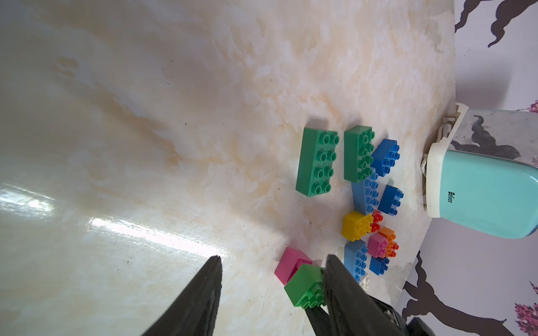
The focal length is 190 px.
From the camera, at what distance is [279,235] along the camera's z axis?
0.201 metres

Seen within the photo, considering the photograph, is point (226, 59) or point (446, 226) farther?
point (446, 226)

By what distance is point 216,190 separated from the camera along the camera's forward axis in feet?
0.476

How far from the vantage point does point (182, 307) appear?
6.3cm

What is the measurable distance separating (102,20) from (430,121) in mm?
551

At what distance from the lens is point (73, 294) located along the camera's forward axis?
0.352ft

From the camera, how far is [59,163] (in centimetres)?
9.2

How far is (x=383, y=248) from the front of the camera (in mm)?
351

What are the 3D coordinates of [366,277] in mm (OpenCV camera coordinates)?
(200, 228, 392)

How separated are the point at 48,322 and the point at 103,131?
0.340 feet

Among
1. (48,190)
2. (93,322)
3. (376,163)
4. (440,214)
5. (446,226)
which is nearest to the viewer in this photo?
(48,190)

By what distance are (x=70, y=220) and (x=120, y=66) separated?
0.080 metres

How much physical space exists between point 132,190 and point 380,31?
11.47 inches

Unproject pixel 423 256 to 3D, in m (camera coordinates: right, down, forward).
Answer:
(0.559, 0.326, 0.685)

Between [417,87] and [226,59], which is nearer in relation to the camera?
[226,59]

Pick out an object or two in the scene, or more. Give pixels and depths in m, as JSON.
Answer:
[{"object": "yellow square brick", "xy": [356, 225], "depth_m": 0.268}, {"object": "small pink brick", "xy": [377, 245], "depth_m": 0.345}]

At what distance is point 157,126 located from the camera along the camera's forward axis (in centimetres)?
11.3

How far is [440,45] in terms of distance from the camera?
355 millimetres
